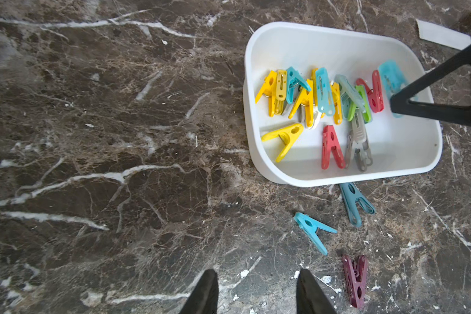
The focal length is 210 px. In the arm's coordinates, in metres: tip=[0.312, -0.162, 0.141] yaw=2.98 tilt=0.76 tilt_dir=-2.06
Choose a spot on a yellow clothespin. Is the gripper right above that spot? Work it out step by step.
Yellow clothespin: pixel (335, 87)
Spot straight below the gripper: (220, 247)
Error right in the image: about 0.149 m
Error up in the image: about 0.193 m
Image right, in the arm's axes = (cos(yaw), sin(yaw)) = (cos(2.98), sin(2.98)) = (-0.987, 0.161)
Image up, in the arm's axes = (-sin(yaw), cos(yaw)) = (-0.161, -0.987)
Move = error right * image right + error up * image up = 0.149 * (-0.987, 0.161) + 0.193 * (-0.161, -0.987) = (-0.178, -0.167) m
New position = tip + move = (0.312, -0.162) + (-0.178, -0.167) = (0.134, -0.329) m
Length of the move = sqrt((-0.178)^2 + (-0.167)^2) = 0.244 m
Lined up (within 0.02 m)? 0.244 >= 0.02, so no
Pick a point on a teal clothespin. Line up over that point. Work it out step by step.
Teal clothespin: pixel (308, 224)
Spot straight below the gripper: (220, 247)
Error right in the image: about 0.103 m
Error up in the image: about 0.021 m
Image right, in the arm's axes = (cos(yaw), sin(yaw)) = (cos(2.98), sin(2.98)) = (-0.987, 0.161)
Image up, in the arm's axes = (-sin(yaw), cos(yaw)) = (-0.161, -0.987)
Move = error right * image right + error up * image up = 0.103 * (-0.987, 0.161) + 0.021 * (-0.161, -0.987) = (-0.105, -0.004) m
New position = tip + move = (0.312, -0.162) + (-0.105, -0.004) = (0.207, -0.166) m
Length of the move = sqrt((-0.105)^2 + (-0.004)^2) = 0.105 m
Lined up to begin with (within 0.02 m)? 0.105 >= 0.02, so no
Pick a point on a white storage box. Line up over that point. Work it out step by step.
White storage box: pixel (284, 44)
Spot straight below the gripper: (220, 247)
Error right in the image: about 0.059 m
Error up in the image: about 0.209 m
Image right, in the arm's axes = (cos(yaw), sin(yaw)) = (cos(2.98), sin(2.98)) = (-0.987, 0.161)
Image up, in the arm's axes = (-sin(yaw), cos(yaw)) = (-0.161, -0.987)
Move = error right * image right + error up * image up = 0.059 * (-0.987, 0.161) + 0.209 * (-0.161, -0.987) = (-0.092, -0.197) m
New position = tip + move = (0.312, -0.162) + (-0.092, -0.197) = (0.220, -0.359) m
Length of the move = sqrt((-0.092)^2 + (-0.197)^2) = 0.217 m
Lined up to begin with (within 0.02 m)? 0.217 >= 0.02, so no
